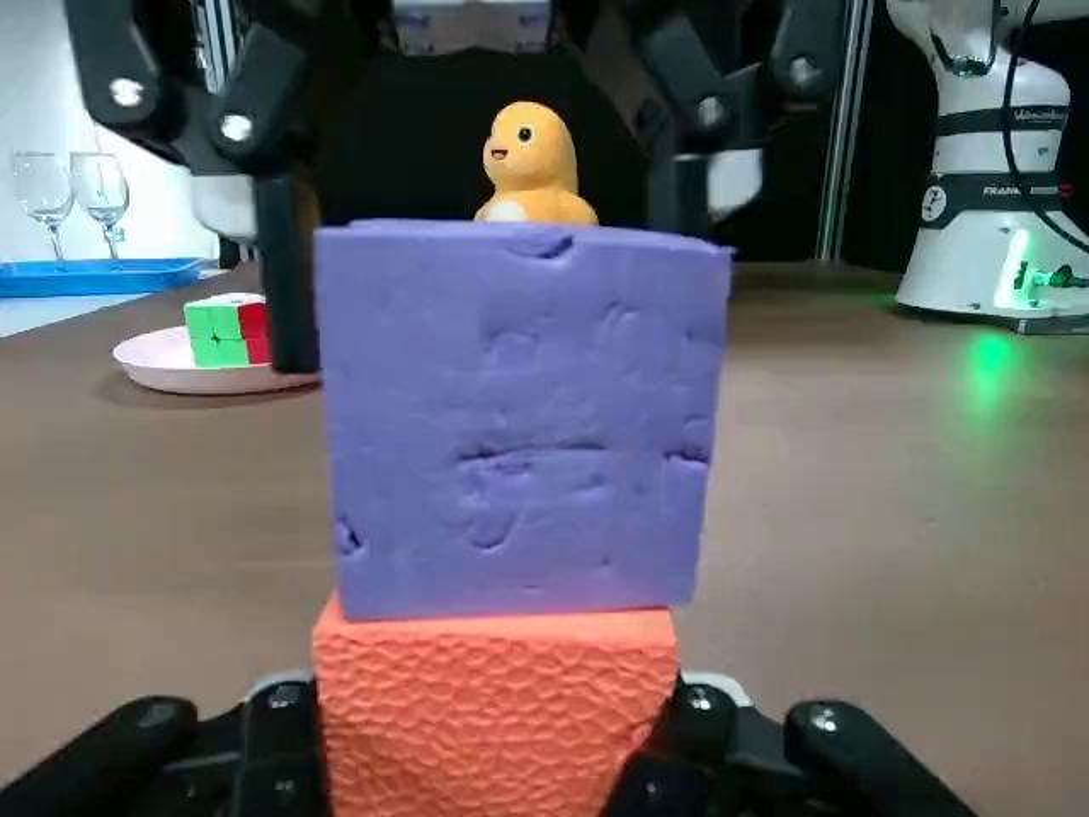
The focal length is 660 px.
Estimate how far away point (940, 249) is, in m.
0.698
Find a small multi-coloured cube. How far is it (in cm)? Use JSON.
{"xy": [222, 325], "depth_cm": 46.4}
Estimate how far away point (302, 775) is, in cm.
7.9
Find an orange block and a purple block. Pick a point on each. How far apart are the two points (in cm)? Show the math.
Orange block: at (494, 671), depth ≈ 9.8 cm
Purple block: at (518, 417), depth ≈ 9.1 cm
Offset in the image plane ≈ 3.8 cm
Depth offset = 9.8 - 9.1 = 0.7 cm
Straight-line distance = sqrt(offset in the image plane^2 + depth offset^2) = sqrt(3.8^2 + 0.7^2) = 3.9 cm
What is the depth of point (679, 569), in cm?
10.3
